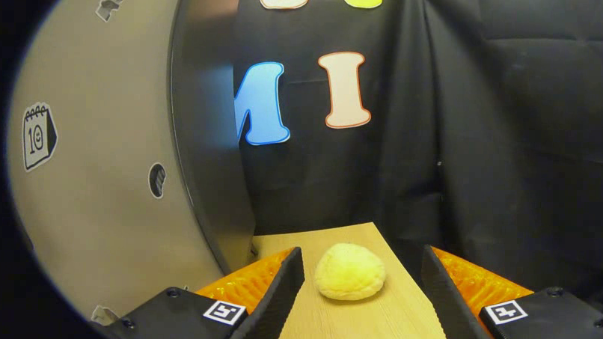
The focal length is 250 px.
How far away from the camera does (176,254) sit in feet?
0.852

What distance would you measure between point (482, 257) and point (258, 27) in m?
1.206

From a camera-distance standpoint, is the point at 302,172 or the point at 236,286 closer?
the point at 236,286

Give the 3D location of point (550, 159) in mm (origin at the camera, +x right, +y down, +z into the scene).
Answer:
(679, -17, 388)

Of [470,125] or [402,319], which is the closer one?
[402,319]

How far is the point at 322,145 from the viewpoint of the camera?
0.763m

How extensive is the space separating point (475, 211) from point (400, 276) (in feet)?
1.318

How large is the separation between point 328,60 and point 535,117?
0.689 meters

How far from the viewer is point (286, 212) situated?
0.802 m

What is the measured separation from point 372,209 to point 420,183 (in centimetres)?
20.8

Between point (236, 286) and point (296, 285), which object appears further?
point (296, 285)

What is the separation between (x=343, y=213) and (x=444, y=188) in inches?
15.02

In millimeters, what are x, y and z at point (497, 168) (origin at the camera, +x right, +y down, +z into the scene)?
(595, 6, 552)

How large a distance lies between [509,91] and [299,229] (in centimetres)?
86.7

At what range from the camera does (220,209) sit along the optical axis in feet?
1.431

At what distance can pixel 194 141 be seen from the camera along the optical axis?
1.145ft

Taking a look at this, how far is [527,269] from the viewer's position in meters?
0.461

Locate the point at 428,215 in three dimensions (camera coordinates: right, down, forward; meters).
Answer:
(0.480, 0.212, 0.812)

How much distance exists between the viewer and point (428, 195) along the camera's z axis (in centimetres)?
80.1

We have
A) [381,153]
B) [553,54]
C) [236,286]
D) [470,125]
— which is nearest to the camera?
[236,286]

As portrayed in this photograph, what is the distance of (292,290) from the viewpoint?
124 millimetres

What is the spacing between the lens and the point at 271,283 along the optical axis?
0.105 meters

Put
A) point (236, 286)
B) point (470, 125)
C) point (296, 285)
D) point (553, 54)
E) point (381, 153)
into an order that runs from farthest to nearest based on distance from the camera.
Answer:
point (381, 153) > point (470, 125) > point (553, 54) > point (296, 285) > point (236, 286)
